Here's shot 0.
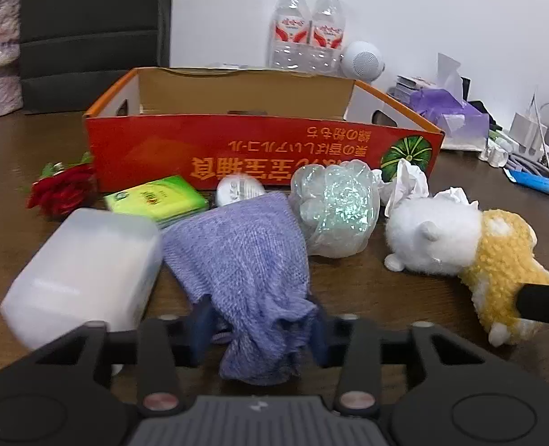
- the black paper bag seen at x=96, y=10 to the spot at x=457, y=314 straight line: 57.3 cm.
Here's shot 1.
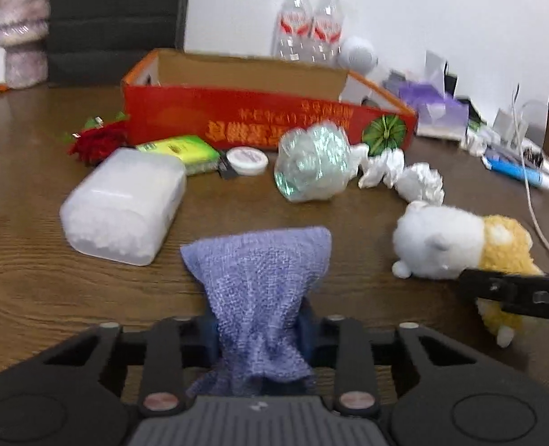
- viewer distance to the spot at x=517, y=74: 68.8 cm.
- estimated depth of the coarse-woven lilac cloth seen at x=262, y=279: 13.2 cm.
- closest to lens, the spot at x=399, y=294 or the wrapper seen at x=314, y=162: The spot at x=399, y=294.
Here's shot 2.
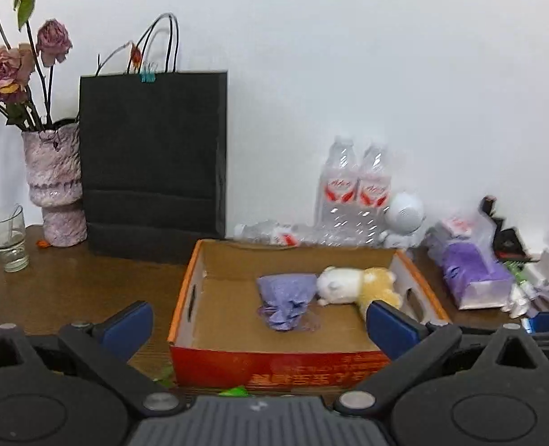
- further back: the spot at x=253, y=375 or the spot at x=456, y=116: The spot at x=456, y=116.
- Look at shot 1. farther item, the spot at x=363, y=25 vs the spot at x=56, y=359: The spot at x=363, y=25.
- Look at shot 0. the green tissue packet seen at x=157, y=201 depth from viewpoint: 22.8 cm.
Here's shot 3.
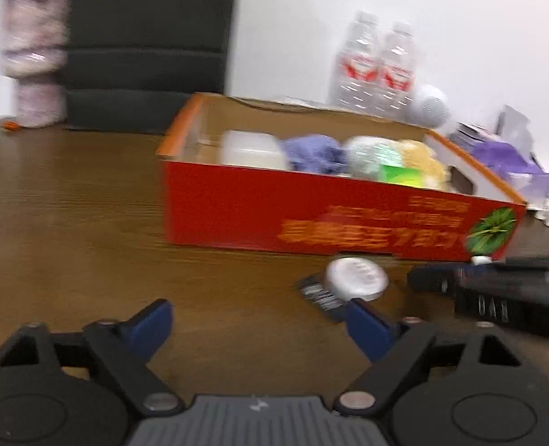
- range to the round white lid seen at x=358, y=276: 23.0 cm.
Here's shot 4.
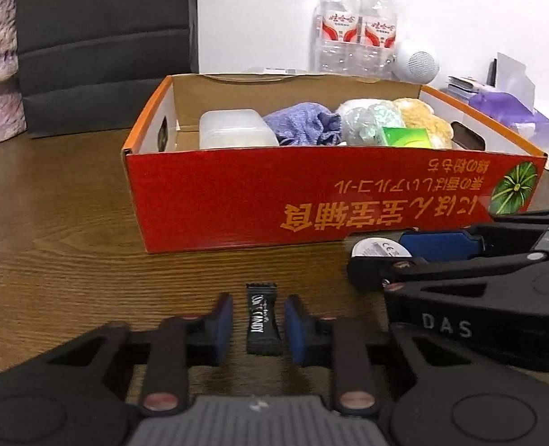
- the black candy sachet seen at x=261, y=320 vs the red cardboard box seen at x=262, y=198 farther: The red cardboard box.
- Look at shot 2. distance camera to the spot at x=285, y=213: 67.5 cm.
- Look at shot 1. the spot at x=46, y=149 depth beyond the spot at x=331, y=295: 9.2 cm.
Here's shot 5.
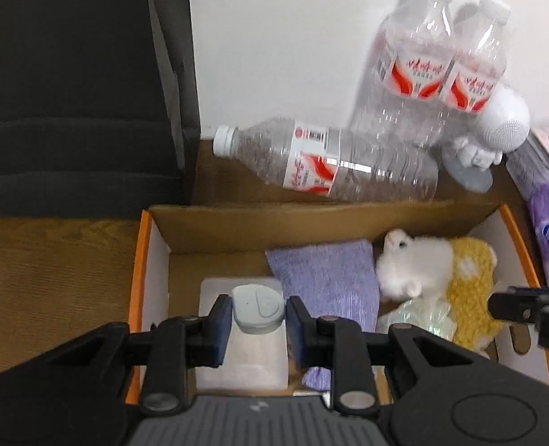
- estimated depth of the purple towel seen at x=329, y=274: 25.4 cm.
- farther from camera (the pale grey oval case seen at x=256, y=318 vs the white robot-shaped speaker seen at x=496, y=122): The white robot-shaped speaker.
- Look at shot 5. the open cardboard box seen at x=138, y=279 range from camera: 20.5 cm.
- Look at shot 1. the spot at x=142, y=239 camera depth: 18.8 cm.
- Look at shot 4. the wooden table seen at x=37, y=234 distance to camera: 21.1 cm.
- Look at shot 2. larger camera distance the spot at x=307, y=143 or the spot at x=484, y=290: The spot at x=307, y=143.
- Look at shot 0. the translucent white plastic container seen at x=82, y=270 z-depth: 13.7 cm.
